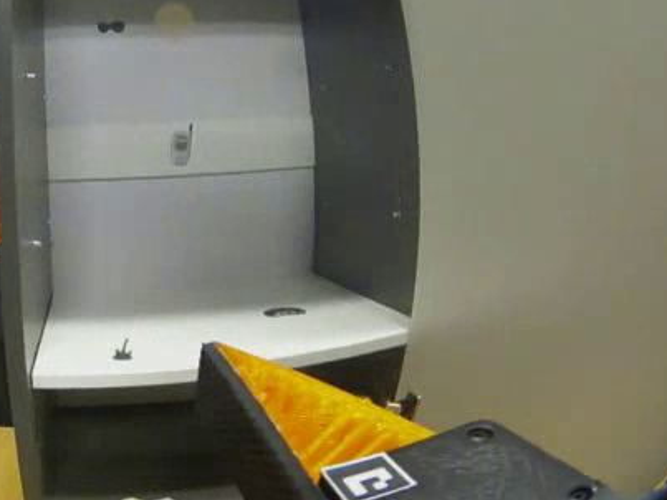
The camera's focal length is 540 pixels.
Which of the point at column 103, row 232 and the point at column 411, row 42 is at the greater distance from the camera? the point at column 103, row 232
How far is it from the point at column 146, row 277 over to the point at column 60, row 432? 9.8 inches
For this image, is the point at column 389, row 212 less than 10 inches away from the camera? Return a boolean. false
Which is nearer in depth, the point at column 177, row 227 or the point at column 308, row 317? the point at column 308, row 317
The point at column 60, row 432 — depth? 21.7 inches
How far away does the point at column 146, row 277 sit from the point where this was shot? 24.9 inches
dist the point at column 177, row 227 to the point at column 103, row 232? 3.7 inches
